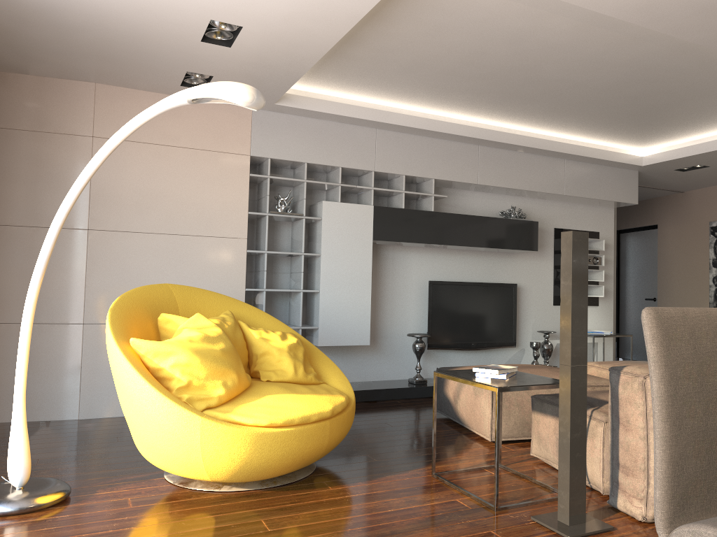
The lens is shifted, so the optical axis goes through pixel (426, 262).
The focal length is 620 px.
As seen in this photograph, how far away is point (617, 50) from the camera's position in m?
4.25

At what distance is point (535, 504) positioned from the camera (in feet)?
9.53

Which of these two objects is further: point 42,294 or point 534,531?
point 42,294

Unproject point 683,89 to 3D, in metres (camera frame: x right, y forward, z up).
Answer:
(2.09, 5.00, 1.41)

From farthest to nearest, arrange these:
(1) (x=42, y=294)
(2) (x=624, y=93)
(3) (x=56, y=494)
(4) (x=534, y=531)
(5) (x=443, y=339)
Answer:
(5) (x=443, y=339)
(2) (x=624, y=93)
(1) (x=42, y=294)
(3) (x=56, y=494)
(4) (x=534, y=531)

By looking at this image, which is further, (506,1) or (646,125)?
(646,125)

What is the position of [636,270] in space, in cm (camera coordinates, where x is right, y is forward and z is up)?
(331, 972, -14)

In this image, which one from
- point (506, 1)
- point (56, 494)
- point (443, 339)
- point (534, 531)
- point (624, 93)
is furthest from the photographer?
point (443, 339)

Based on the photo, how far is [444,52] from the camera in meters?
4.35

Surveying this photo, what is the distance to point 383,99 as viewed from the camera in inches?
215

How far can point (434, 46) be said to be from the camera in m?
4.25

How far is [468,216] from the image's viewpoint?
20.2 ft

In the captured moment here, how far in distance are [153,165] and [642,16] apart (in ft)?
12.0

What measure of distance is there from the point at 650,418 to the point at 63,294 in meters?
4.07

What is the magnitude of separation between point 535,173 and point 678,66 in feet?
7.35

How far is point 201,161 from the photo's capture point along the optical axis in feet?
16.3

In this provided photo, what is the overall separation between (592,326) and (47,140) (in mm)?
5830

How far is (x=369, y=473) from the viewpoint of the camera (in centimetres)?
335

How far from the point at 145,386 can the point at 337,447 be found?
4.91 ft

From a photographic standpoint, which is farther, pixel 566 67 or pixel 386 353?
pixel 386 353

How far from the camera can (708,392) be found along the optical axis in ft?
5.19

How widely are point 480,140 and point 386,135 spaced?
0.96 metres

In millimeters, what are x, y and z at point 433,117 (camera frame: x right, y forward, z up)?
(74, 5896, 1393)
